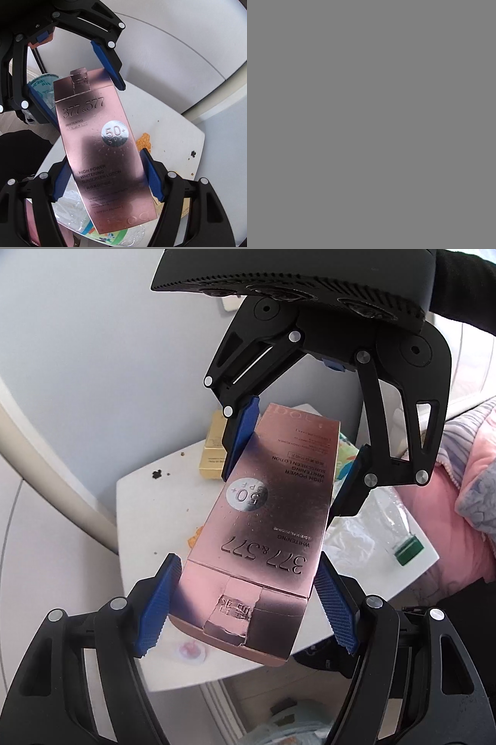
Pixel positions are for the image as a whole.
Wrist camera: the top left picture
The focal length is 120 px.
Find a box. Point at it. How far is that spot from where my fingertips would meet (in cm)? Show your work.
Where the fingertips would meet: pixel (108, 156), depth: about 12.9 cm
Box: pixel (106, 149), depth: about 10.1 cm
Ahead = object depth - fingertip depth = 10.1 - 12.9 = -2.8 cm
Right of the fingertips: about -0.2 cm
Down from the fingertips: about -1.4 cm
Total distance = sqrt(ahead^2 + right^2 + down^2) = sqrt((-2.8)^2 + (-0.2)^2 + (-1.4)^2) = 3.1 cm
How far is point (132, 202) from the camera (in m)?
0.090
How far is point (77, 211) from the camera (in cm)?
17.8
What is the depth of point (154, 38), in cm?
26.3
